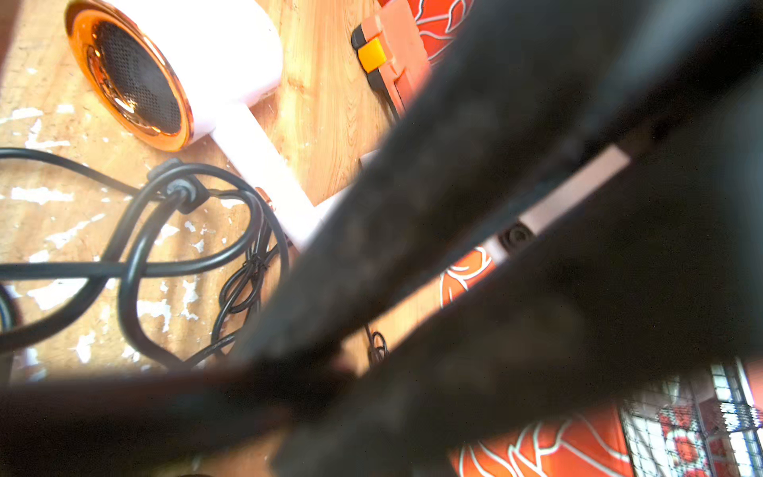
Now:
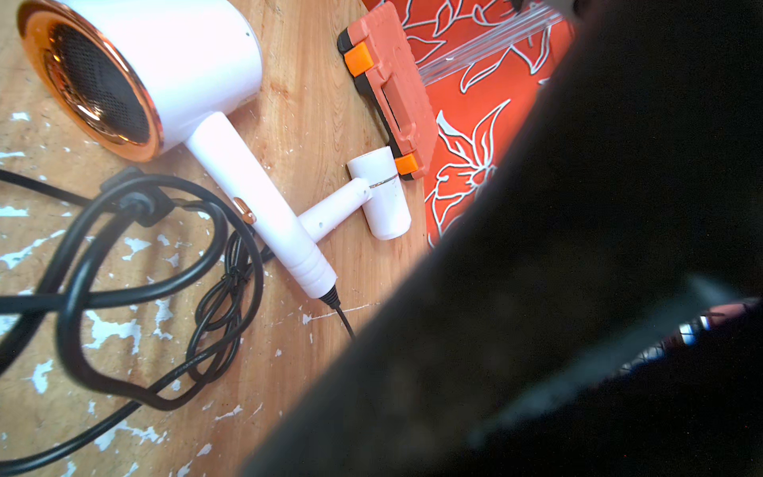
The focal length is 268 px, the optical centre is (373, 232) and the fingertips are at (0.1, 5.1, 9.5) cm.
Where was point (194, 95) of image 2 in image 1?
[222, 89]
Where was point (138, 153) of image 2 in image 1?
[169, 143]
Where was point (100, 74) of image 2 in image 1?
[137, 68]
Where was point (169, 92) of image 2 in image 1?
[201, 87]
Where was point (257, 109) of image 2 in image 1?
[275, 103]
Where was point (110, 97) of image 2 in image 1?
[144, 90]
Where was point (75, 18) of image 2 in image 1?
[118, 15]
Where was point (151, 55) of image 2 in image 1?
[187, 53]
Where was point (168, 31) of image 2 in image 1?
[202, 31]
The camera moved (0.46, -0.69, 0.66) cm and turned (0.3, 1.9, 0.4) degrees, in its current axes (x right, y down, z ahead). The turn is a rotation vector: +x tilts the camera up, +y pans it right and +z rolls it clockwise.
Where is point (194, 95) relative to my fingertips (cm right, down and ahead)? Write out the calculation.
In image 1: (222, 89)
Lens distortion: small
Corrected for the turn = (222, 89) rotated by (-0.3, -1.9, -0.4) degrees = (209, 89)
Parallax in x = 209 - 194 = 15 px
Pixels from centre = 209 - 373 = -164 px
Depth = (focal length * move right - pixels from centre * move ahead) / parallax = (268 * 0.46 - (-164) * 0.66) / 15 = (123.28 - (-108.24)) / 15 = 231.52 / 15 = 15.4 cm
Right of the camera ~ -10.3 cm
Down from the camera ~ -7.3 cm
Offset = (right, down, depth) - fingertips = (-10.3, -7.3, 15.4) - (0.1, 5.1, 9.5) = (-10.4, -12.4, 5.9) cm
Between the fingers? no
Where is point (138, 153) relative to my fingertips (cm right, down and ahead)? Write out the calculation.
In image 1: (169, 143)
Lens distortion: small
Corrected for the turn = (169, 143) rotated by (-0.3, -1.9, -0.4) degrees = (154, 144)
Parallax in x = 154 - 138 = 16 px
Pixels from centre = 154 - 373 = -219 px
Depth = (focal length * move right - pixels from centre * move ahead) / parallax = (268 * 0.46 - (-219) * 0.66) / 16 = (123.28 - (-144.54)) / 16 = 267.82 / 16 = 16.7 cm
Right of the camera ~ -14.7 cm
Down from the camera ~ -4.7 cm
Offset = (right, down, depth) - fingertips = (-14.7, -4.7, 16.7) - (0.1, 5.1, 9.5) = (-14.8, -9.8, 7.2) cm
Between the fingers? no
